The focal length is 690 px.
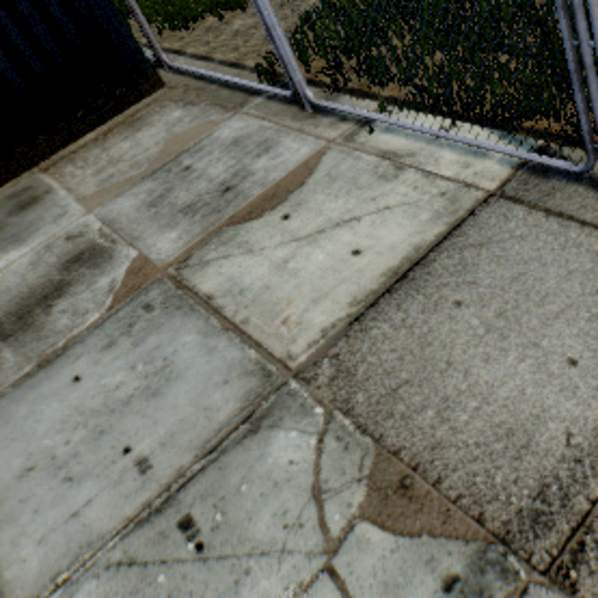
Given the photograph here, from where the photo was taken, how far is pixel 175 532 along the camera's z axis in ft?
13.6

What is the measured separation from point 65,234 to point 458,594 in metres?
5.61

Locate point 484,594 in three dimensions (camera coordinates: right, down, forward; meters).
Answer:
(0.82, 1.25, 3.16)

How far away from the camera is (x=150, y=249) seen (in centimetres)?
653

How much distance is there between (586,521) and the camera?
3.16 m

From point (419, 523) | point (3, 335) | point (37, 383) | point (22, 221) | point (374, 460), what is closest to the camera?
point (419, 523)

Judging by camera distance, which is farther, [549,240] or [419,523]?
[549,240]

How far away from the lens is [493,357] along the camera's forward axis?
4.00 metres

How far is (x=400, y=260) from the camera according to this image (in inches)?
195

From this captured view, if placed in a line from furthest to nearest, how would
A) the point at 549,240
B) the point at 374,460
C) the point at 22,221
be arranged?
the point at 22,221
the point at 549,240
the point at 374,460

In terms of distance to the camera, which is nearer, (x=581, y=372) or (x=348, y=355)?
(x=581, y=372)

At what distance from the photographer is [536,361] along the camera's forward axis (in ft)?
12.6

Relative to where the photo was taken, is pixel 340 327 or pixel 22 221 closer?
pixel 340 327

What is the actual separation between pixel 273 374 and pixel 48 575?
1.60m

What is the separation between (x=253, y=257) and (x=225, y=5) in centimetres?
783

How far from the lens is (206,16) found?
12.5 m

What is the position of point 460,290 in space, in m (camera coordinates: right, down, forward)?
(1.07, -0.07, 4.48)

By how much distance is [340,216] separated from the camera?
18.6 ft

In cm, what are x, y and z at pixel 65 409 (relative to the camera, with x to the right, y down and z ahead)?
(-161, 72, 534)

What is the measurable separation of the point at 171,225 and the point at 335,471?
349 cm

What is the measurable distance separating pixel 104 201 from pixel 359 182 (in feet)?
10.3

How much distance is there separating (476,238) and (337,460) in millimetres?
1826

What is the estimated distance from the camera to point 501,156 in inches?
210
